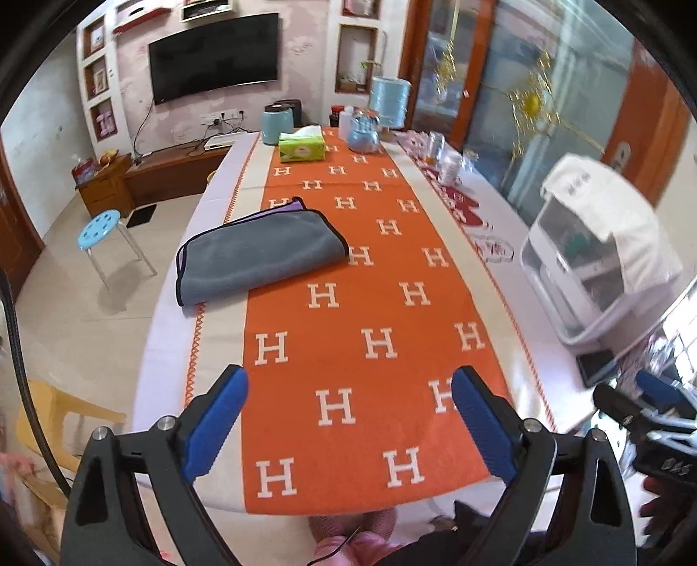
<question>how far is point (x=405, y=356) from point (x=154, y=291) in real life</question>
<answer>60.9 in</answer>
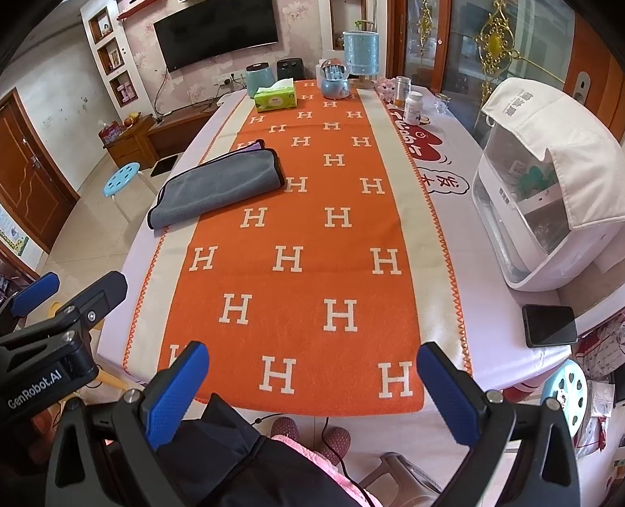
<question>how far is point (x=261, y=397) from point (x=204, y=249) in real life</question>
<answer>10.4 in</answer>
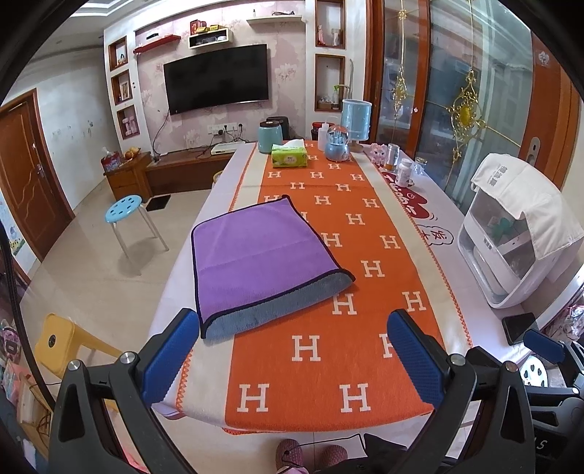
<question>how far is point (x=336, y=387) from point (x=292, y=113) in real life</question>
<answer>94.3 in</answer>
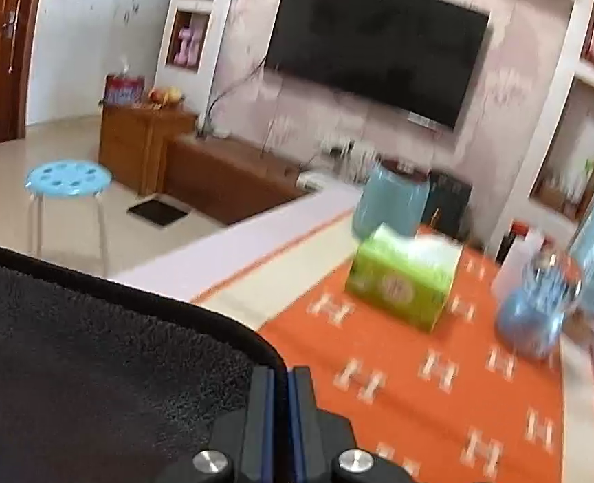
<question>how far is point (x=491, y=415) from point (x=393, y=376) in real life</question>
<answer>5.0 in</answer>
